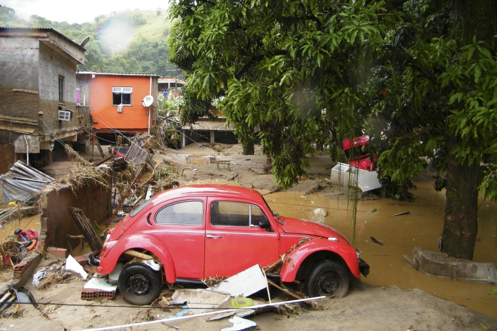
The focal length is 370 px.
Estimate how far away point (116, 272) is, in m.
5.31
